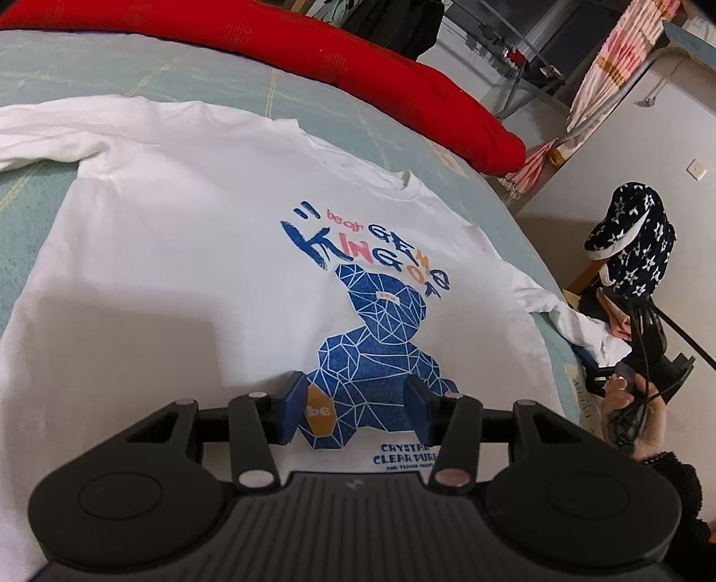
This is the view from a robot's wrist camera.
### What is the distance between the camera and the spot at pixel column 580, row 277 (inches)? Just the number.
40.6

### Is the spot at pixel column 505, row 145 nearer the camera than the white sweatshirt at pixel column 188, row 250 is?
No

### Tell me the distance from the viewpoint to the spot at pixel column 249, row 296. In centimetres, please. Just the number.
16.1

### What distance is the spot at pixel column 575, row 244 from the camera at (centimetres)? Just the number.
138.5

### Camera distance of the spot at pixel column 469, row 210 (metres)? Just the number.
0.499

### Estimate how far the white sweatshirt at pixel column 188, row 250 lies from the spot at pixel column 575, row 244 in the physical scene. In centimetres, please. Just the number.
172.9

